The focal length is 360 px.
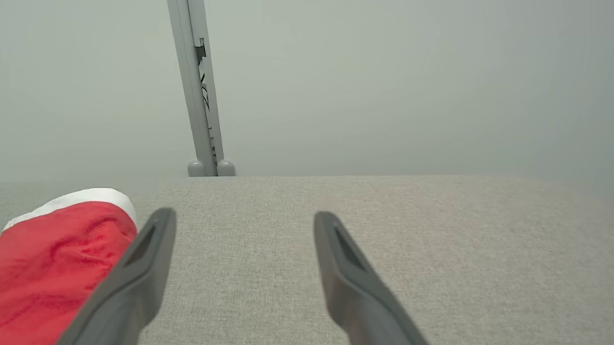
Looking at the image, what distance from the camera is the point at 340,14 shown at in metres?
0.64

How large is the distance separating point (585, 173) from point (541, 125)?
15.8cm

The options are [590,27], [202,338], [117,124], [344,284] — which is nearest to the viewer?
[344,284]

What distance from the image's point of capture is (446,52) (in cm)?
66.9

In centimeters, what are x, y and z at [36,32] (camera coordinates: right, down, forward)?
(-53.7, -28.5, 63.1)

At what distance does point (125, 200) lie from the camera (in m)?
0.29

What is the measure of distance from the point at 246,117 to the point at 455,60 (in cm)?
39.5

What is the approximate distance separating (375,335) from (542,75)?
2.491 feet

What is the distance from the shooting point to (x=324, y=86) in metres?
0.69

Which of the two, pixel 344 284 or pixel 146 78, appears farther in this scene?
pixel 146 78

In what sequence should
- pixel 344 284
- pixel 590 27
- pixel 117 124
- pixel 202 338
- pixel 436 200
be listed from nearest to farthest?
pixel 344 284
pixel 202 338
pixel 436 200
pixel 590 27
pixel 117 124

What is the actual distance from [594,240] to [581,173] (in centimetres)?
51.1

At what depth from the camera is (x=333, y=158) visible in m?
0.77

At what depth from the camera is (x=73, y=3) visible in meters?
0.61

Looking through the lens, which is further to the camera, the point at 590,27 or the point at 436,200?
the point at 590,27

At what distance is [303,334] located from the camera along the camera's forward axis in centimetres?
24.6

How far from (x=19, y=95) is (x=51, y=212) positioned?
62.4 centimetres

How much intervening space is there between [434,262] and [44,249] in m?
0.32

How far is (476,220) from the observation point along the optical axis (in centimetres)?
38.1

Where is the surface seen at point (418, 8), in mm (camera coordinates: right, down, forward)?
(180, -272, 634)

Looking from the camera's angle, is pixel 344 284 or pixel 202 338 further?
pixel 202 338

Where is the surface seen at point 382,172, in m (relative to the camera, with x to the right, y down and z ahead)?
(0.155, 0.001, 0.786)

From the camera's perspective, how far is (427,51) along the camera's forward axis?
0.67 metres
